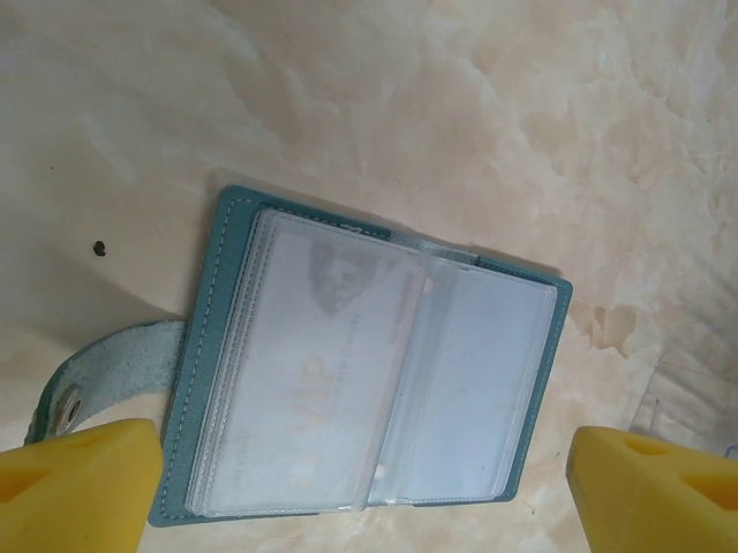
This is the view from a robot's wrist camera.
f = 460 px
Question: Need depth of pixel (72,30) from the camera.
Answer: about 108 millimetres

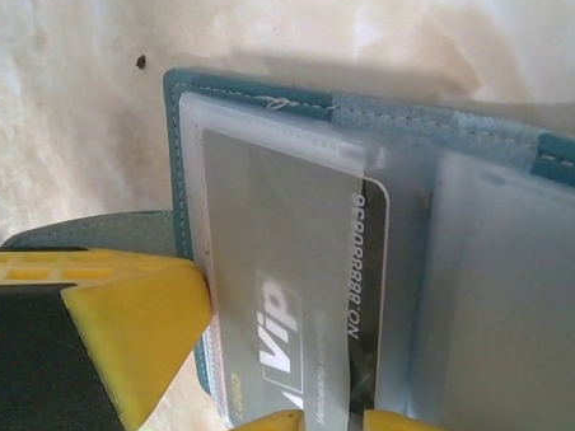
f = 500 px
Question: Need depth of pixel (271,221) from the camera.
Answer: about 103 millimetres

